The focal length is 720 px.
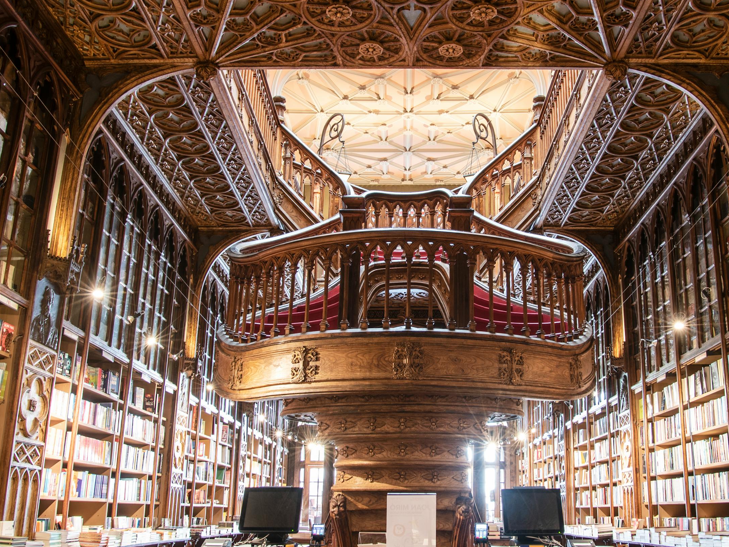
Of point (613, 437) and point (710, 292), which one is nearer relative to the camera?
point (710, 292)

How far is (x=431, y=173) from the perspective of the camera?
19269mm

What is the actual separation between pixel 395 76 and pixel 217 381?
39.5ft

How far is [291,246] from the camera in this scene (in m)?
5.87

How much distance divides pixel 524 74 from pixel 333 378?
12551 mm

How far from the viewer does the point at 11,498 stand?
535 centimetres

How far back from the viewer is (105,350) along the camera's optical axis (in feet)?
23.5

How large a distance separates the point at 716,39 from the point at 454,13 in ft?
7.13

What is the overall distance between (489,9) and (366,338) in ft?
9.02

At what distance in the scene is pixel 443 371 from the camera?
515 cm

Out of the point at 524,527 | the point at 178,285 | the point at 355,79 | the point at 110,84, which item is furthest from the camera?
the point at 355,79

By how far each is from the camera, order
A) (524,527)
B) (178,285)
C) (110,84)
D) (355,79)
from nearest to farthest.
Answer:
(524,527) < (110,84) < (178,285) < (355,79)

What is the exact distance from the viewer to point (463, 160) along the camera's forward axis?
60.9 ft

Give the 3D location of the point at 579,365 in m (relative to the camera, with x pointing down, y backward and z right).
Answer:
(0.74, -5.70, 1.73)

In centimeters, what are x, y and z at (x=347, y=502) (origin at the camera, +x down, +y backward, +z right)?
(201, -638, -14)

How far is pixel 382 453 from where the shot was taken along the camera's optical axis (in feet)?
20.3

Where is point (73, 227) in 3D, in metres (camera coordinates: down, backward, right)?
(-0.37, -6.08, -2.35)

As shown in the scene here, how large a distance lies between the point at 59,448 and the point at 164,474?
2.59 metres

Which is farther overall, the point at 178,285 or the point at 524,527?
the point at 178,285

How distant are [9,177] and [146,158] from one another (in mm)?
2768

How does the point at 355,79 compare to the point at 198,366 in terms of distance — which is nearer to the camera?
the point at 198,366

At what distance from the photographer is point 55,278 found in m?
5.84

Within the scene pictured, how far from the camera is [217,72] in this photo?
21.5 ft
